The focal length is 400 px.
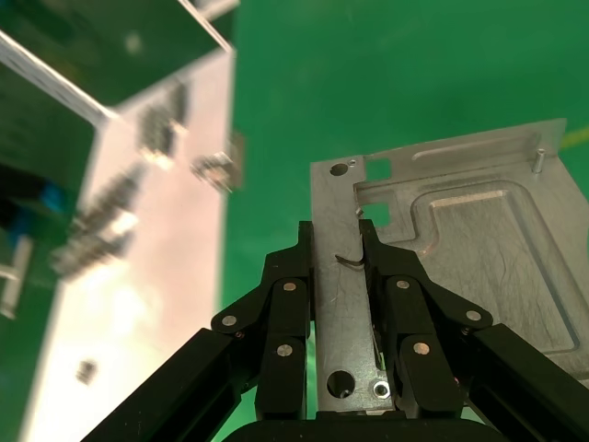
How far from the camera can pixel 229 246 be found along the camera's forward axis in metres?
0.416

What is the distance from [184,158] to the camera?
2.327 feet

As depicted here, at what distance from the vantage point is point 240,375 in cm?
10.6

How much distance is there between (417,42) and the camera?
1.334 ft

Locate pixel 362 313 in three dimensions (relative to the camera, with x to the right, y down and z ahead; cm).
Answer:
(2.2, 3.1, 13.1)

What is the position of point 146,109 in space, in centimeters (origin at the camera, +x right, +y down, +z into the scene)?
(-30.7, -23.3, 84.6)

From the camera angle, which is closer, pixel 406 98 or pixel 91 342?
pixel 406 98

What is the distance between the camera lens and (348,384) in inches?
4.58

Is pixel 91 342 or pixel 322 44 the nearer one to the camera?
pixel 322 44

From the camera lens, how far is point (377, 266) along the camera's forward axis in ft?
0.423

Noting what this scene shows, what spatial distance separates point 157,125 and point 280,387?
0.783 meters

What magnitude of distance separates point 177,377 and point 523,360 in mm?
78

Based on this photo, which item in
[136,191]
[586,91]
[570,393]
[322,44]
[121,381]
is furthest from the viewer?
[136,191]

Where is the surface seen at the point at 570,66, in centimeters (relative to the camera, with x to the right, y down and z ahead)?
(22.7, -12.7, 32.0)

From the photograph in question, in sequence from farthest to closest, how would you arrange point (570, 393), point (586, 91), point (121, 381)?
point (121, 381)
point (586, 91)
point (570, 393)

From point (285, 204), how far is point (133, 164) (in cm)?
49.5

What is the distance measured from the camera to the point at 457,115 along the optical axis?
1.160 ft

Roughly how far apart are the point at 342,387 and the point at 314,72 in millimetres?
412

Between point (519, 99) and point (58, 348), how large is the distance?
2.575 ft

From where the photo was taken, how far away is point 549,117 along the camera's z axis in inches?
12.42

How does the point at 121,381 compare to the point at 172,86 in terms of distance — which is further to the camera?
the point at 172,86

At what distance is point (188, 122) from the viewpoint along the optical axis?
29.52 inches

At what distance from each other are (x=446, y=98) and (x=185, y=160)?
1.555 feet
